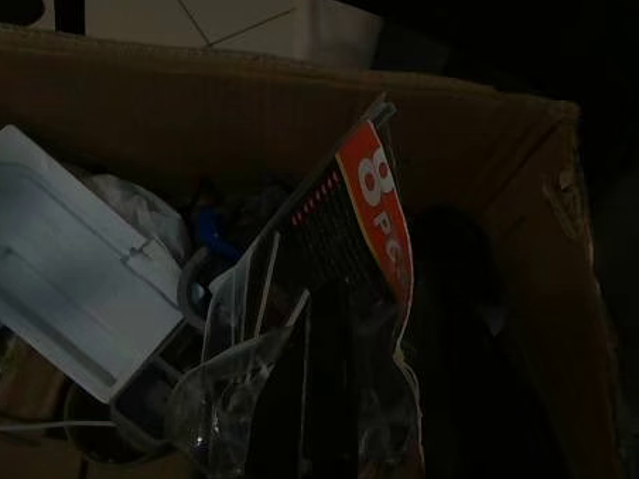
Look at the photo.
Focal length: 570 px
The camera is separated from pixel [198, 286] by 385mm.
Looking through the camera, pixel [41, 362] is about 385mm away.
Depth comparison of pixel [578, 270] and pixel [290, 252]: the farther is pixel [578, 270].
